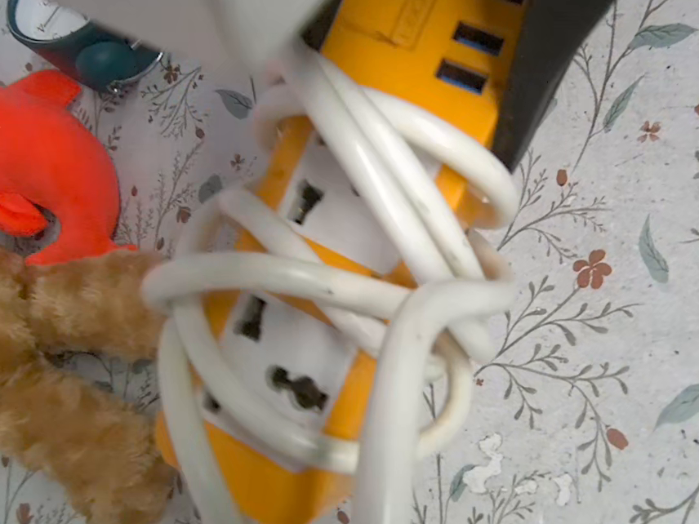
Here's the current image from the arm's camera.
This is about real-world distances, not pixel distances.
The straight-line distance between point <562, 290> and point <637, 398> is 6cm.
The photo places point <376, 100> at a depth of 12cm.
The Euclidean distance from point <609, 275> to point <592, 376> measures 5cm.
Point <687, 154> lies at a distance from point <648, 499> of about 16cm.
Relative to the camera, point <609, 275> sits at a depth of 27cm.
The photo places point <687, 154> at a depth of 27cm.
The scene depth at point <592, 376> is 26cm.
